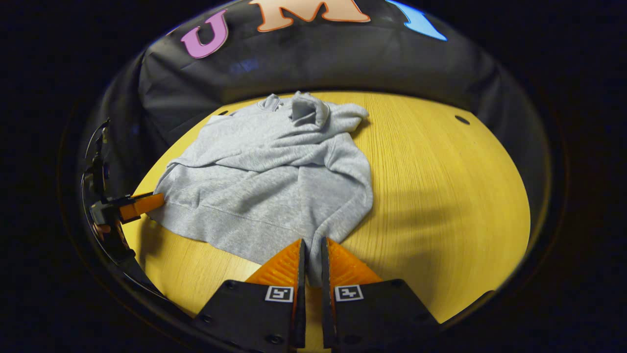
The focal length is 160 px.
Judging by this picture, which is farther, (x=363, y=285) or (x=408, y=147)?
(x=408, y=147)

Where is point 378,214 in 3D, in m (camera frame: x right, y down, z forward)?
(0.072, 0.042, 0.162)

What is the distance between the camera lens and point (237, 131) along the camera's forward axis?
298 millimetres

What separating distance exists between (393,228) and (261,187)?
0.530 ft

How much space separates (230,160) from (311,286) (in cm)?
22.8

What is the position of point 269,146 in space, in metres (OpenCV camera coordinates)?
(-0.066, -0.058, 0.222)

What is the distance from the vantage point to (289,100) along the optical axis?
1.352 ft

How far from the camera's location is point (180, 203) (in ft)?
0.62

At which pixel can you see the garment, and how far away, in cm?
(274, 181), 19.1 cm

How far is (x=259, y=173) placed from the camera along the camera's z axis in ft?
0.71

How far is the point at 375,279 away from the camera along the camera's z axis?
0.07 metres

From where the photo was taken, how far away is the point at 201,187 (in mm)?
199

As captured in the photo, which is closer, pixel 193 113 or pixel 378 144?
pixel 378 144

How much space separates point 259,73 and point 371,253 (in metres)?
0.66

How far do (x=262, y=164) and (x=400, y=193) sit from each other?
19.1cm

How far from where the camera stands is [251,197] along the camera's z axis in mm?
178

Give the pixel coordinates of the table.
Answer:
(441, 196)

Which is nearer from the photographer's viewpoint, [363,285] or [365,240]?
[363,285]

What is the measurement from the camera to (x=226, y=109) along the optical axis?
54.5 cm
